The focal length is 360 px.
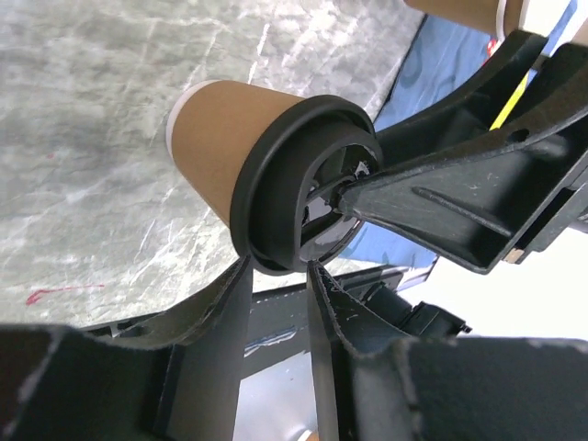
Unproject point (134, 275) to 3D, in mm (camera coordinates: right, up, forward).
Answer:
(-105, -35, 238)

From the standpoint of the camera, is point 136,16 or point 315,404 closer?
point 315,404

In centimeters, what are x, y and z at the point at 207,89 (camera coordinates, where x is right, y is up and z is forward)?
(-4.7, 7.3, 19.5)

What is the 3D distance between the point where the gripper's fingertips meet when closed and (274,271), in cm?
1.5

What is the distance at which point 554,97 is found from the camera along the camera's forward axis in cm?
14.2

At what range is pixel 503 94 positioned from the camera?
0.613 ft

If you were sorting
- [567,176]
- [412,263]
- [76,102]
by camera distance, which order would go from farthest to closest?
[412,263] > [76,102] > [567,176]

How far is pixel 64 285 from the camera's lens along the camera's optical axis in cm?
20.7

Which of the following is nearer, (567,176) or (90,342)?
(90,342)

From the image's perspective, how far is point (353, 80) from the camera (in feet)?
0.959

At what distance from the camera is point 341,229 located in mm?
179

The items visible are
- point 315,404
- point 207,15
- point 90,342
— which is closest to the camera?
point 90,342

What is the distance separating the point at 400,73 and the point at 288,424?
0.581m

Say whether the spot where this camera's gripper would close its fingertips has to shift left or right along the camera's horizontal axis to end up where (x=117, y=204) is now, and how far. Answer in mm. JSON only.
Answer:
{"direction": "left", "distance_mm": 94}

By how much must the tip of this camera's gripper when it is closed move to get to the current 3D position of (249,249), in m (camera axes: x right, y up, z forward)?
(-0.012, 0.007, 0.002)

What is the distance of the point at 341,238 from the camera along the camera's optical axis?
7.25 inches

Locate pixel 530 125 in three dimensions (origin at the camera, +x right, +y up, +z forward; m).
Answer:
(0.096, 0.039, 0.143)

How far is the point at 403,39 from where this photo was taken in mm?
312

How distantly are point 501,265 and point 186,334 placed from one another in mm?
771

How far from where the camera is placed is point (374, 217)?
0.174 metres

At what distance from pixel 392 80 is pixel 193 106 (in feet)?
0.708

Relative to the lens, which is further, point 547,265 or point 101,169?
point 547,265

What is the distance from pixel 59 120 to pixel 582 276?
30.61 inches

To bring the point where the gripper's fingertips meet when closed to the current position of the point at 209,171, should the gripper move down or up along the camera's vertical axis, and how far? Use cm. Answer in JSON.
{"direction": "up", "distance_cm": 4.1}

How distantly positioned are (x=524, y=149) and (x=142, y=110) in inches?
7.15

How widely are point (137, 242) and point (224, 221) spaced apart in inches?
3.52

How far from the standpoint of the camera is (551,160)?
5.86 inches
